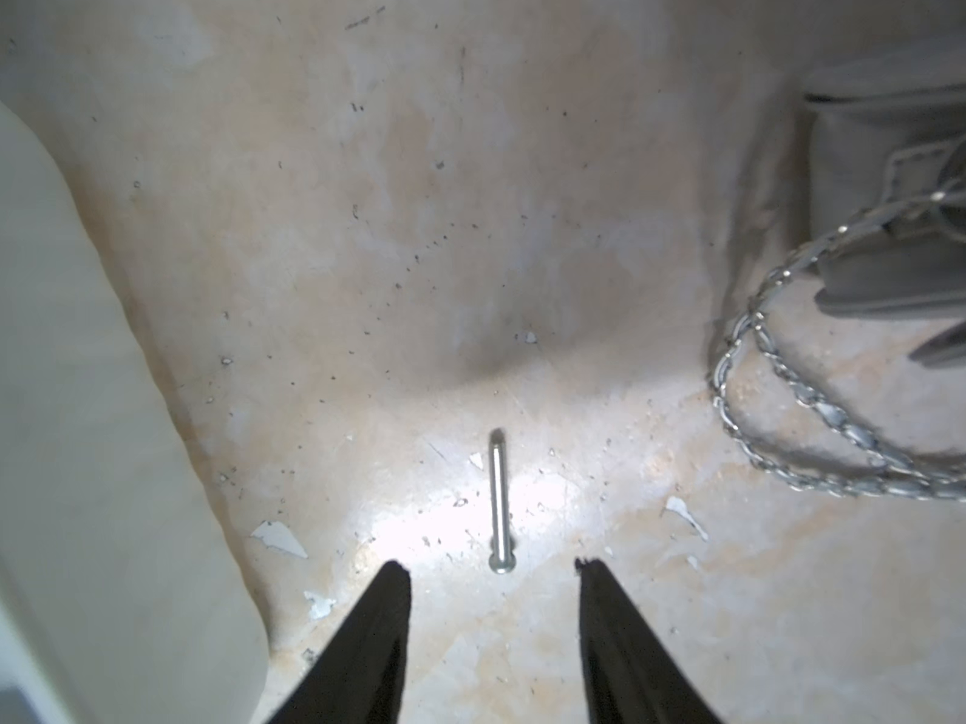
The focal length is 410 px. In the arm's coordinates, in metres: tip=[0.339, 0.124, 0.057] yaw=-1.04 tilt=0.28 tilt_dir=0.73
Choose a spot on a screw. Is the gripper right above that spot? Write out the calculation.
Screw: at (502, 561)
Where the gripper would land: (481, 485)
Error right in the image ≈ 0.008 m
Error up in the image ≈ -0.027 m
Image right, in the arm's axes = (cos(yaw), sin(yaw)) = (cos(-1.04), sin(-1.04)) = (0.506, -0.862)
Image up, in the arm's axes = (-sin(yaw), cos(yaw)) = (0.862, 0.506)
Move = error right · image right + error up · image up = 0.008 · (0.506, -0.862) + (-0.027) · (0.862, 0.506) = (-0.019, -0.021) m
Target = tip + move = (0.339, 0.124) + (-0.019, -0.021) = (0.320, 0.103) m
Length of the move = √((-0.019)² + (-0.021)²) = 0.028 m
Lined up (within 0.02 m)? 0.028 ≥ 0.02, so no
